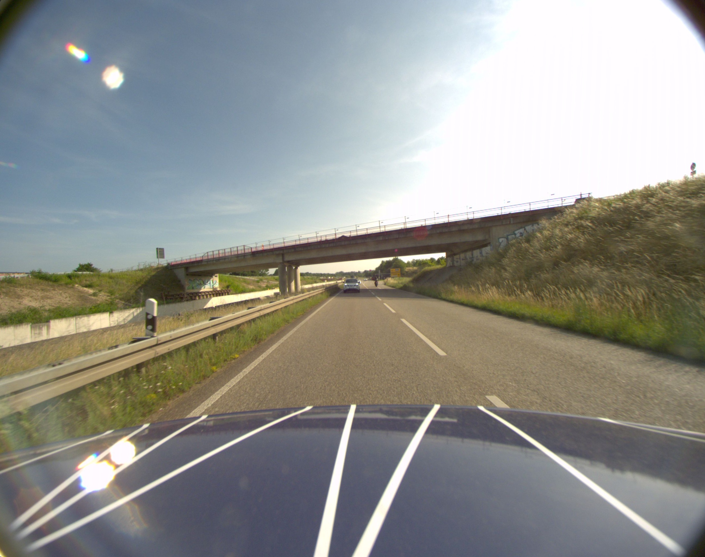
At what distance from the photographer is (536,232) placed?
19329 millimetres

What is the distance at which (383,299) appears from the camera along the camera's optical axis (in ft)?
59.0

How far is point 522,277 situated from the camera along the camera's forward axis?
14819mm

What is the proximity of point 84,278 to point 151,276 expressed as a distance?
10.5m

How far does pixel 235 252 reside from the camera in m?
46.6

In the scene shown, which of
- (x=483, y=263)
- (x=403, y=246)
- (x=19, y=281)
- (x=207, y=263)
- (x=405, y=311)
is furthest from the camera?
(x=207, y=263)

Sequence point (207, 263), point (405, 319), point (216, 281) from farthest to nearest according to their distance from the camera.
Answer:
point (216, 281)
point (207, 263)
point (405, 319)

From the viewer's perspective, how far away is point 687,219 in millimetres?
9877

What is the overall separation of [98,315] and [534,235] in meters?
47.1

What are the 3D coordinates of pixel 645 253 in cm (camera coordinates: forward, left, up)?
(962, -1135, 109)

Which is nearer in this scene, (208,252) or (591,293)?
(591,293)

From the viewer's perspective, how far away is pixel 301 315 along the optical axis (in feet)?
36.8

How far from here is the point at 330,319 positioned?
10.1 metres

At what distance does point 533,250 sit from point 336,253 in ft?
79.8

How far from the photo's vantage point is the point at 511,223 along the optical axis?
2395cm

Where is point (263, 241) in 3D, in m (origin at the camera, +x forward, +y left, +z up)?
(42.77, 15.64, 6.81)

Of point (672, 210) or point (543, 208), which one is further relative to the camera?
point (543, 208)

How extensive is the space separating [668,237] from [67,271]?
74323 millimetres

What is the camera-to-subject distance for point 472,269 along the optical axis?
2331 centimetres

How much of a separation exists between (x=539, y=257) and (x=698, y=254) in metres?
6.82

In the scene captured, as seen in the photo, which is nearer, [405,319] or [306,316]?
[405,319]

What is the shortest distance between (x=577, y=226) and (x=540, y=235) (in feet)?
7.41

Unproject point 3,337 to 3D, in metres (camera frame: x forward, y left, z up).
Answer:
(22.01, 31.12, -4.96)
